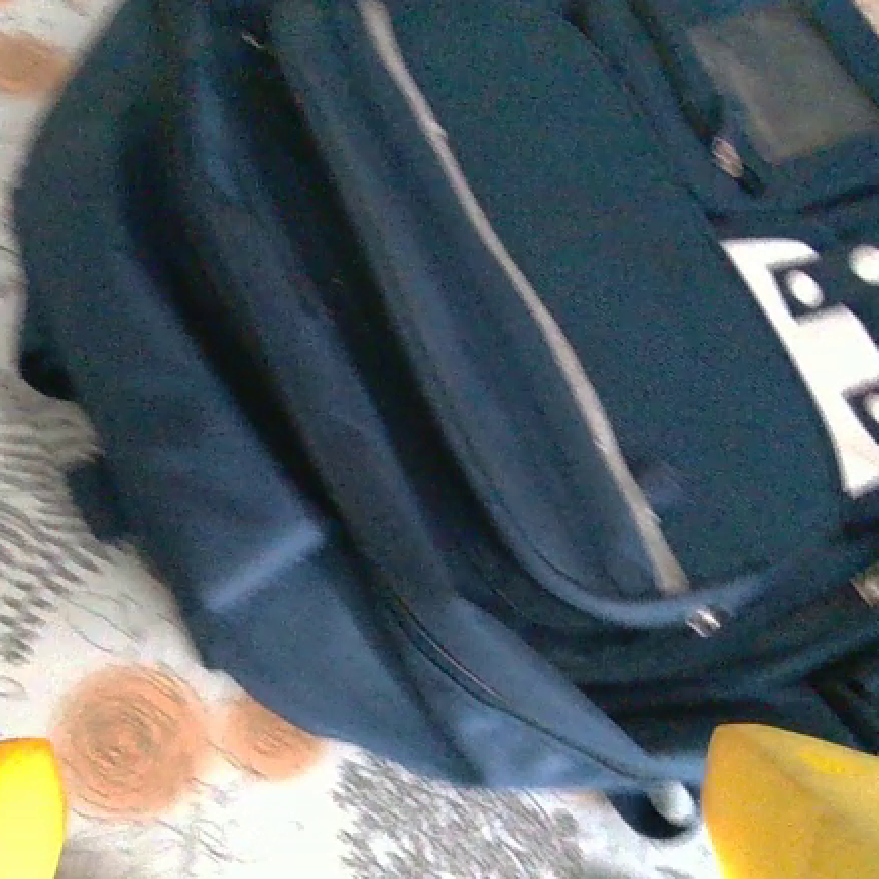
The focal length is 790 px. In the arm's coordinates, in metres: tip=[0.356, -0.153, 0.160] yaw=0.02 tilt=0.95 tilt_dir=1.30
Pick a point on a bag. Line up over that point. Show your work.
Bag: at (529, 353)
Spot straight below the gripper: (186, 819)
Offset right in the image ≈ 0.075 m
Offset up in the image ≈ 0.123 m
Image right, in the arm's axes = (cos(yaw), sin(yaw)) = (cos(0.02), sin(0.02)) = (1.000, 0.020)
Image up, in the arm's axes = (-sin(yaw), cos(yaw)) = (-0.020, 1.000)
Move = offset right · image right + offset up · image up = 0.075 · (1.000, 0.020) + 0.123 · (-0.020, 1.000) = (0.073, 0.124) m
Goal = tip + move = (0.356, -0.153) + (0.073, 0.124) = (0.429, -0.029) m
Distance to move = √(0.073² + 0.124²) = 0.144 m
Lined up before the move (within 0.02 m)? 0.144 ≥ 0.02, so no
